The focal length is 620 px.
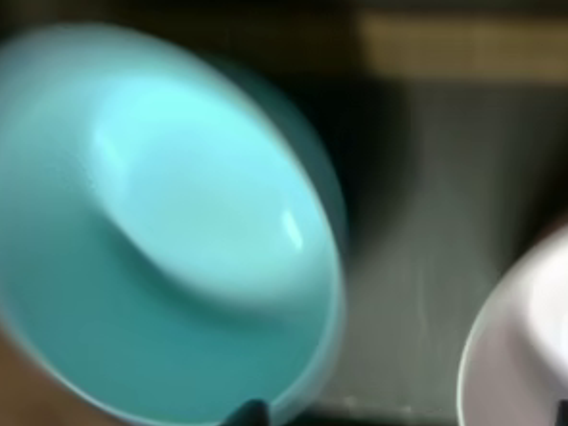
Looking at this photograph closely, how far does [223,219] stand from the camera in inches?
8.70

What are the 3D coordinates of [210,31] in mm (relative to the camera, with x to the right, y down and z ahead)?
(-22, -56, 201)

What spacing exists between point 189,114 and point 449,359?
12.0 centimetres

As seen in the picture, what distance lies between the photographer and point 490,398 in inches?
6.90

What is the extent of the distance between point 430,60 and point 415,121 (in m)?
0.019

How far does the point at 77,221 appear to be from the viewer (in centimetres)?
23.0

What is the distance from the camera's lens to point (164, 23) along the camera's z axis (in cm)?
20.6

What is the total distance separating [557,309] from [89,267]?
6.30 inches

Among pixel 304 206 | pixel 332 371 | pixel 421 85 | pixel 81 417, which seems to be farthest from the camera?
pixel 81 417

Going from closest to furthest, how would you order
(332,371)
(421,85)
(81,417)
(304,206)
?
(421,85)
(304,206)
(332,371)
(81,417)

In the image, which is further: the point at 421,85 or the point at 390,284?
the point at 390,284

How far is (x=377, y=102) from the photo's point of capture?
0.620 feet

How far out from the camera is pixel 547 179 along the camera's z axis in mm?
177

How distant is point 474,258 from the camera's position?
194mm

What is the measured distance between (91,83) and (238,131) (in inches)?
1.72

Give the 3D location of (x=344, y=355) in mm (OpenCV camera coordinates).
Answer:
(22, 52, 226)

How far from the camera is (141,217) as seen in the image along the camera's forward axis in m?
0.233

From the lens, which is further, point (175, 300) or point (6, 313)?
point (175, 300)

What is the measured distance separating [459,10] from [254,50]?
6.4 centimetres

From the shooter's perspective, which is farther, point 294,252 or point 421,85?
point 294,252

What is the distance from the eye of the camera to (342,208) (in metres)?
0.197

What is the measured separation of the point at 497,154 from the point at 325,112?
0.055m

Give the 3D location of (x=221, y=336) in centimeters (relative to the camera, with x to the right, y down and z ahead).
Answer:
(-2.1, 4.4, 23.0)
